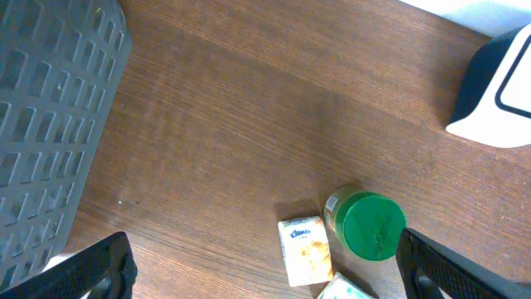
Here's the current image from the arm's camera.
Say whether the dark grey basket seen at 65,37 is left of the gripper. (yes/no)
Yes
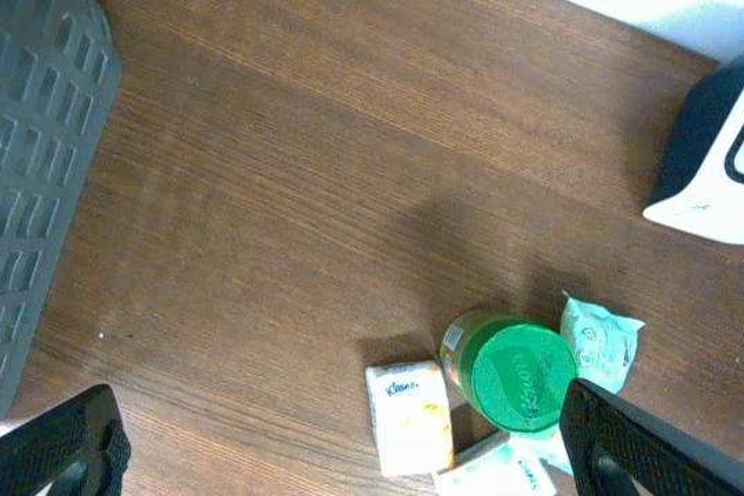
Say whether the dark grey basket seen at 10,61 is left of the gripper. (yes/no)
Yes
